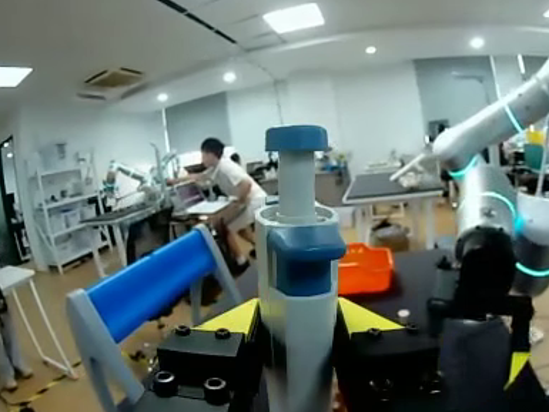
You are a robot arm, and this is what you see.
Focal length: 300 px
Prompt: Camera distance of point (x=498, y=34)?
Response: 306.6 cm

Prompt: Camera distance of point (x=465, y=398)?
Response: 31.4 cm

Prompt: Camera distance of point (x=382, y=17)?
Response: 308.2 cm

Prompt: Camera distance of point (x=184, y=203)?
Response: 246.4 cm

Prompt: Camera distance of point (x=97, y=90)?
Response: 388.8 cm

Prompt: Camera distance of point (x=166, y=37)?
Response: 287.5 cm

